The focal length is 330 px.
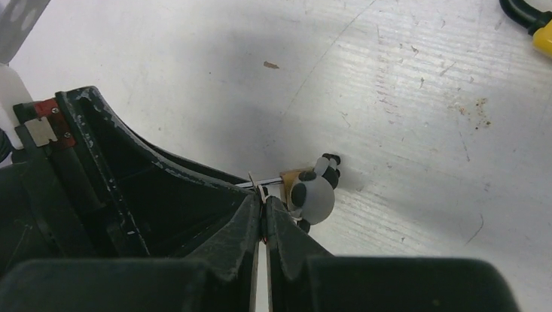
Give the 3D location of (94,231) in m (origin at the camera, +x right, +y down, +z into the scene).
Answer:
(-0.071, 0.030, 0.125)

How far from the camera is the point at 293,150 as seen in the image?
222mm

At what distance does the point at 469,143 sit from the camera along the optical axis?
0.170m

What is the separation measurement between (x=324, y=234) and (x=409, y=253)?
0.174 ft

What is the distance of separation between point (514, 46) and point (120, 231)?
0.638ft

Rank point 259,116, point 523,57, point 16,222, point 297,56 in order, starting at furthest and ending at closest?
1. point 259,116
2. point 297,56
3. point 523,57
4. point 16,222

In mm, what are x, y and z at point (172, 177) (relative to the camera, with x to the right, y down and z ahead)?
(-45, 9, 139)

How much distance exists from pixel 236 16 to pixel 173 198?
0.149m

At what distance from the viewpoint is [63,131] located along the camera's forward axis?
117 millimetres

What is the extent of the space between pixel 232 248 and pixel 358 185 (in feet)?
0.438

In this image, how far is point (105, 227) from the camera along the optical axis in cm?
12.6

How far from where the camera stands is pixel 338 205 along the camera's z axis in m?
0.212

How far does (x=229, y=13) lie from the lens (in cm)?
23.4

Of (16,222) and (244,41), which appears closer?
(16,222)

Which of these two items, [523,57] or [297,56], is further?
[297,56]

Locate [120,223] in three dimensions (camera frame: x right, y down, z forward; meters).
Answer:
(-0.062, 0.027, 0.129)

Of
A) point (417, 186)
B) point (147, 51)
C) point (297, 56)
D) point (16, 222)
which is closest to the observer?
point (16, 222)

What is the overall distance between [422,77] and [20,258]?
20.2 cm

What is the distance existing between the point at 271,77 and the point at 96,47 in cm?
20.4

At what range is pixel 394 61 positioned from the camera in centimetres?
18.3

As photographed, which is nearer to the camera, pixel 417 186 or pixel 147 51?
pixel 417 186

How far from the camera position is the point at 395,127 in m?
0.187

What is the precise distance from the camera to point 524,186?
0.527 ft
